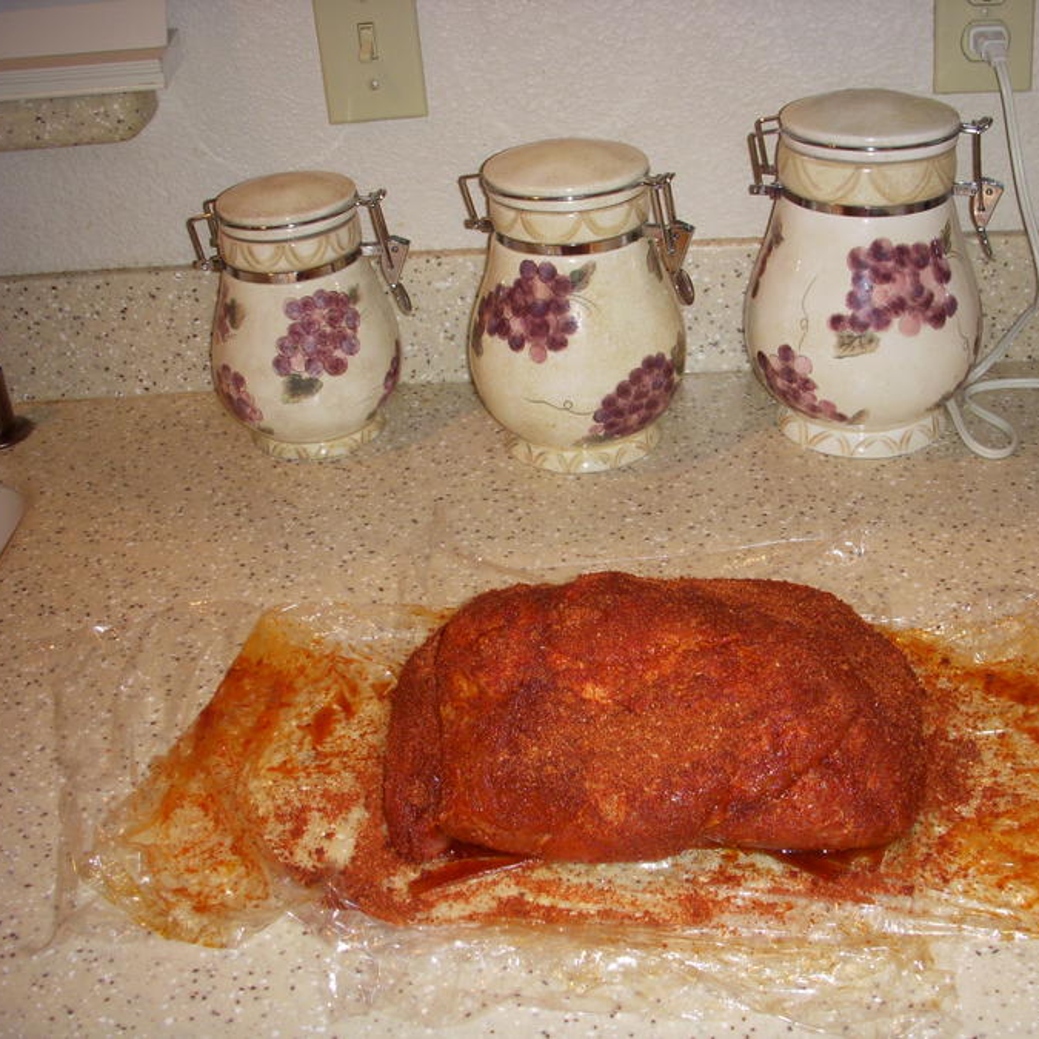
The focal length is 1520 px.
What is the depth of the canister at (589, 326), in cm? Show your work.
Edge pixels: (574, 137), (574, 473)
True size ≈ 22.1 cm
Size in pixels = 473 - 137 = 336 px
Distance = focal length × true size / size in pixels = 1520 × 22.1 / 336 = 100.0 cm
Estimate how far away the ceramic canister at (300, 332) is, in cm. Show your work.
Edge pixels: (302, 170), (302, 458)
True size ≈ 19.5 cm
Size in pixels = 458 - 170 = 288 px
Distance = focal length × true size / size in pixels = 1520 × 19.5 / 288 = 102.9 cm
